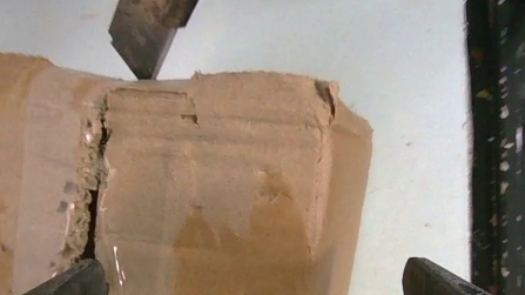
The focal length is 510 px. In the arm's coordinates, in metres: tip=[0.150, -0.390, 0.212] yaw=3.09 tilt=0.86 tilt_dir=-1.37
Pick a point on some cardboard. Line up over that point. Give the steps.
Cardboard: pixel (215, 160)
Going straight down, the gripper lands at: (253, 268)
Gap right in the image ~ -0.008 m
Gap up in the image ~ 0.032 m
Image right, in the arm's axes = (cos(yaw), sin(yaw)) = (cos(3.09), sin(3.09)) = (-0.999, 0.052)
Image up, in the arm's axes = (-sin(yaw), cos(yaw)) = (-0.052, -0.999)
Move = gap right * image right + gap up * image up = -0.008 * (-0.999, 0.052) + 0.032 * (-0.052, -0.999) = (0.006, -0.032) m
Goal = tip + move = (0.150, -0.390) + (0.006, -0.032) = (0.156, -0.422) m
Distance to move = sqrt(0.006**2 + (-0.032)**2) = 0.033 m
Lined up to begin with (within 0.02 m)? 0.033 >= 0.02, so no
